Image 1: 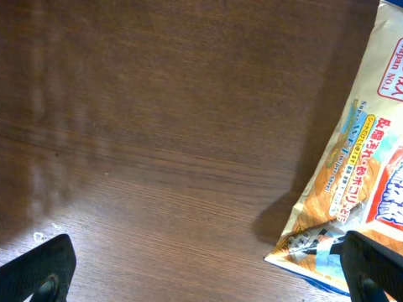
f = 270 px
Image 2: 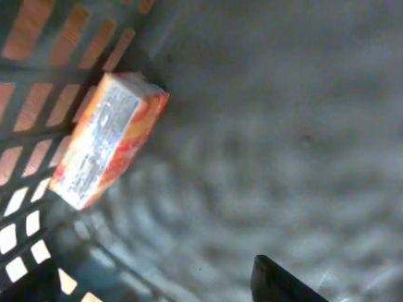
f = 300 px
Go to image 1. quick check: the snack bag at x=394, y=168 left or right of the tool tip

Right

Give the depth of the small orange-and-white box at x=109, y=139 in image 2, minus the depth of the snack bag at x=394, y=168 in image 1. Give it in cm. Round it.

-4 cm

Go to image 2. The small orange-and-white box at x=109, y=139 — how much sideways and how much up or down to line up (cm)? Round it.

2 cm left, then 2 cm up

